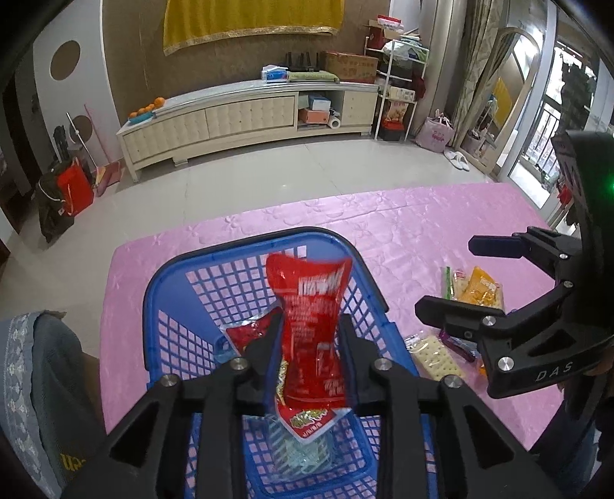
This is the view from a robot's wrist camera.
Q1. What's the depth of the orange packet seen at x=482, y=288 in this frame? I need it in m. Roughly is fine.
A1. 0.29 metres

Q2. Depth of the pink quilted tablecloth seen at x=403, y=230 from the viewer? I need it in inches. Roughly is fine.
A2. 15 inches

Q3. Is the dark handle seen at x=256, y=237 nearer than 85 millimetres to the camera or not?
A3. No

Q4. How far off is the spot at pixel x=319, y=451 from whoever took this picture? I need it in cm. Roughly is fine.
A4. 16 centimetres

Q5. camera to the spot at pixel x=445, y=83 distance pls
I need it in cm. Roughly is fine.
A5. 118 centimetres

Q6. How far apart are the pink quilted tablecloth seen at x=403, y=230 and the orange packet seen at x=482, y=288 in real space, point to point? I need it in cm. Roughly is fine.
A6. 16 centimetres

